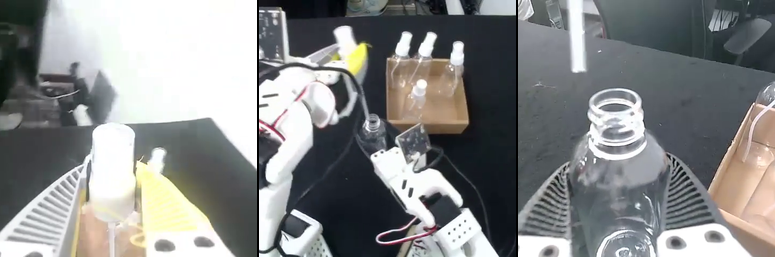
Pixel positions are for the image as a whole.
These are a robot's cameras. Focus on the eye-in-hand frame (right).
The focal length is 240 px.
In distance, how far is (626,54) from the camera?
45.7 centimetres

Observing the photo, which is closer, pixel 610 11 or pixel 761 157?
pixel 761 157

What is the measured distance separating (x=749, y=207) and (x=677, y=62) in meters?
0.270

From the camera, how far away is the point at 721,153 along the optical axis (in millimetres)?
279

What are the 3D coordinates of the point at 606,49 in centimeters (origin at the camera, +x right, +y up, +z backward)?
(-7.8, 15.4, -47.3)

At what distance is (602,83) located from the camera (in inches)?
15.31

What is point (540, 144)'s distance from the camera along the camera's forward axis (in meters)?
0.294

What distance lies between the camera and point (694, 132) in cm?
30.1

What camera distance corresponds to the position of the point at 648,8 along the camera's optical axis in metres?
0.657

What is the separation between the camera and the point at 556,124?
319 millimetres

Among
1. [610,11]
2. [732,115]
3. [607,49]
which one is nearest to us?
[732,115]

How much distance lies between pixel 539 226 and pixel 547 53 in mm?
460

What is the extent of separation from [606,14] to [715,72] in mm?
400

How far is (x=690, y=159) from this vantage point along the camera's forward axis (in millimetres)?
274

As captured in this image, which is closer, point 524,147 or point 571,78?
point 524,147

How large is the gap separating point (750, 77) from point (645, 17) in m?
0.398

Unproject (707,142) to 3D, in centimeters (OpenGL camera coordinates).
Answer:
(7.1, -1.6, -28.9)
